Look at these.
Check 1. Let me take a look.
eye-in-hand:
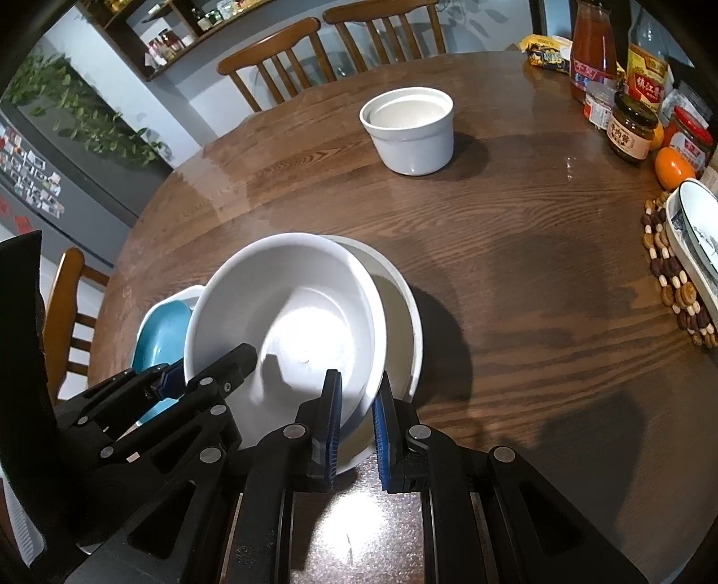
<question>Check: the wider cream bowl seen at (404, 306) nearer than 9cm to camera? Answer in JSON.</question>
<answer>{"estimate": false}</answer>
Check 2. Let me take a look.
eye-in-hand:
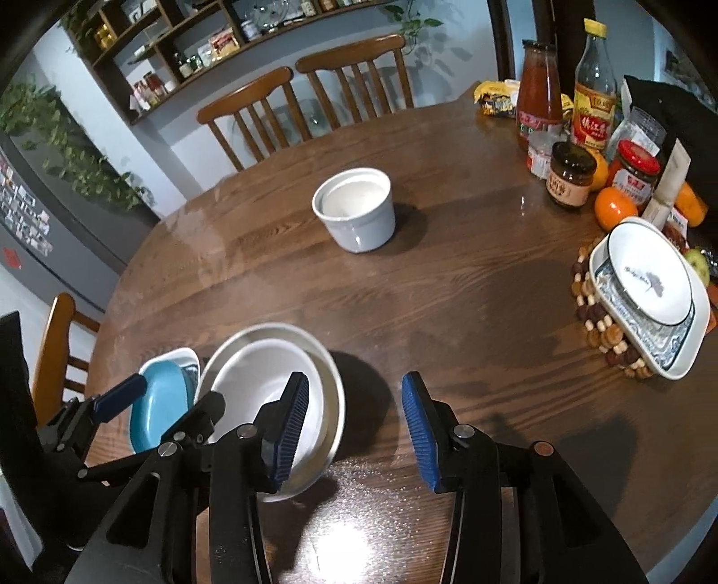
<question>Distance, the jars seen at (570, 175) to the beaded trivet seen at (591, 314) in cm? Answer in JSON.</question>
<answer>{"estimate_cm": 15.3}</answer>
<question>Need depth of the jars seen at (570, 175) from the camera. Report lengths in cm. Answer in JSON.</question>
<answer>{"estimate_cm": 20.6}</answer>
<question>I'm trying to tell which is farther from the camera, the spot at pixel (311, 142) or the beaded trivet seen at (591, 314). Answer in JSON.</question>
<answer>{"estimate": "spot at pixel (311, 142)"}</answer>
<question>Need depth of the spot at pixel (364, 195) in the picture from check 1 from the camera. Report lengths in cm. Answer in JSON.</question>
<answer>{"estimate_cm": 24.4}</answer>
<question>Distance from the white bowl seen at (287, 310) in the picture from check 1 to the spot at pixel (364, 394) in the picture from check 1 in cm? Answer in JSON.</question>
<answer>{"estimate_cm": 8.9}</answer>
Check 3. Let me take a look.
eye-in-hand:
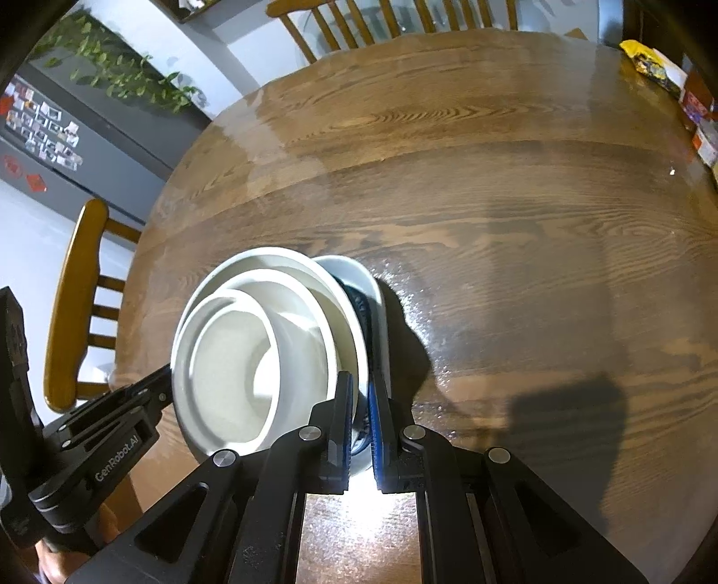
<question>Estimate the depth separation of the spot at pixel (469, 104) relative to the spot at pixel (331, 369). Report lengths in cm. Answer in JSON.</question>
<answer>{"estimate_cm": 9.4}</answer>
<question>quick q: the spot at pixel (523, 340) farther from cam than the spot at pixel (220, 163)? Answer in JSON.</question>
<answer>{"estimate": false}</answer>
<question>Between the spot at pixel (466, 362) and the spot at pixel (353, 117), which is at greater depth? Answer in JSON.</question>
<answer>{"estimate": "spot at pixel (353, 117)"}</answer>
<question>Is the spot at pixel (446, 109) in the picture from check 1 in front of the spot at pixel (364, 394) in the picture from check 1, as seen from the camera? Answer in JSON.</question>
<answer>{"estimate": false}</answer>
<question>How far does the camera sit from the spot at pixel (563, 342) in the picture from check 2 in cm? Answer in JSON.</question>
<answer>{"estimate_cm": 19.0}</answer>
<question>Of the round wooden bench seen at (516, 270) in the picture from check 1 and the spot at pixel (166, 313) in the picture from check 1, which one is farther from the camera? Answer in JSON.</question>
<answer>{"estimate": "spot at pixel (166, 313) in the picture from check 1"}</answer>
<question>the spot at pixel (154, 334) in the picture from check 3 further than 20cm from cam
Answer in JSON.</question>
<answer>{"estimate": true}</answer>
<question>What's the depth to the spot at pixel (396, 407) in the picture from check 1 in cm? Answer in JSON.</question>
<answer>{"estimate_cm": 9.6}</answer>
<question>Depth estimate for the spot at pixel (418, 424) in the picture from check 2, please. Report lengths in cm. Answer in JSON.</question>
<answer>{"estimate_cm": 8.8}</answer>
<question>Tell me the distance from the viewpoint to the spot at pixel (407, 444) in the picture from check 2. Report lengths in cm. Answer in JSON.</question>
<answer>{"estimate_cm": 19.5}</answer>
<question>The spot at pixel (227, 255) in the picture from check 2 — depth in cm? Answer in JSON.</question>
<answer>{"estimate_cm": 37.8}</answer>
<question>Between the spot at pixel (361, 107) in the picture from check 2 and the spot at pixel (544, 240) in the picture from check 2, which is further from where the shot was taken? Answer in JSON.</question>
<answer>{"estimate": "spot at pixel (361, 107) in the picture from check 2"}</answer>
